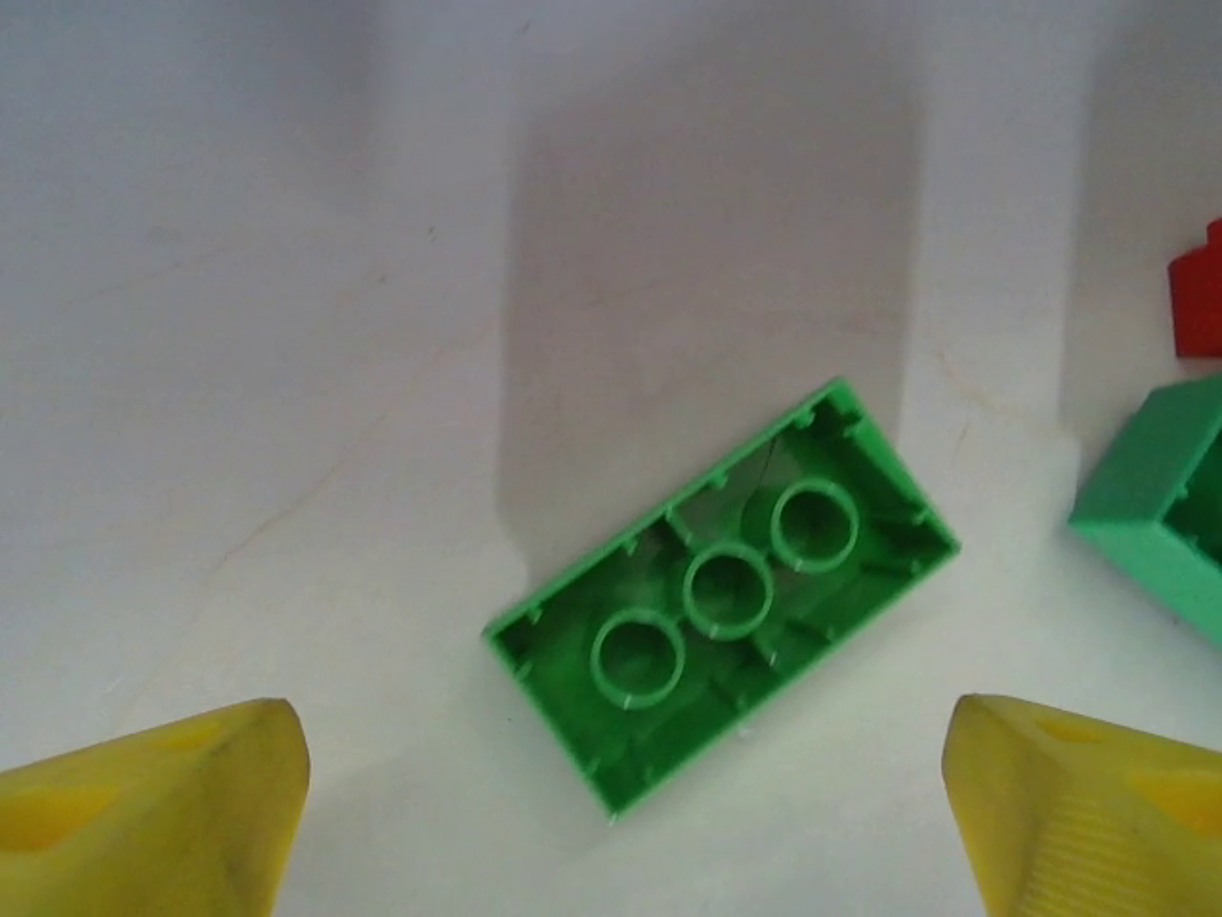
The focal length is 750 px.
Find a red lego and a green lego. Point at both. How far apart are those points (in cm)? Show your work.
Red lego: at (1194, 276), depth: about 13.8 cm
Green lego: at (728, 591), depth: about 11.7 cm
Gap in the image plane: about 10.5 cm
Depth gap = 13.8 - 11.7 = 2.1 cm
Straight-line distance = sqrt(gap in the image plane^2 + depth gap^2) = sqrt(10.5^2 + 2.1^2) = 10.7 cm
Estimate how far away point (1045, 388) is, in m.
0.138
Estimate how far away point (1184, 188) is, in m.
0.145
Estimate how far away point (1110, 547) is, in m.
0.127
